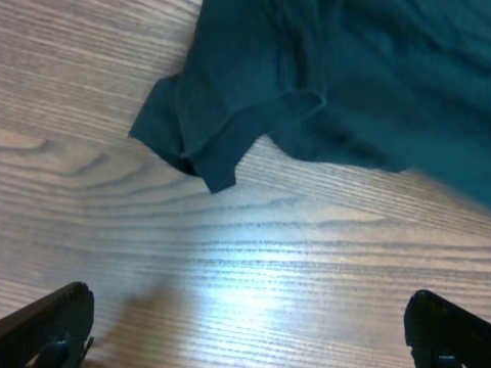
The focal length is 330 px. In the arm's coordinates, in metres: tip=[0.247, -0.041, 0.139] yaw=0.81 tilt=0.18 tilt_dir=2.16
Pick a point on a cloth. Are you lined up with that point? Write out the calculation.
Cloth: at (388, 85)
Spot straight below the gripper: (242, 174)
Gap right in the picture ≈ 0.098 m
Gap up in the picture ≈ 0.063 m
Picture right, in the arm's axes = (cos(yaw), sin(yaw)) = (cos(0.81), sin(0.81)) = (0.689, 0.724)
Picture up, in the arm's axes = (-sin(yaw), cos(yaw)) = (-0.724, 0.689)
Move = gap right × picture right + gap up × picture up = 0.098 × (0.689, 0.724) + 0.063 × (-0.724, 0.689) = (0.022, 0.114) m
Goal = tip + move = (0.247, -0.041) + (0.022, 0.114) = (0.269, 0.073) m
Length of the move = √(0.022² + 0.114²) = 0.116 m
Lined up (within 0.02 m)? 0.116 ≥ 0.02, so no
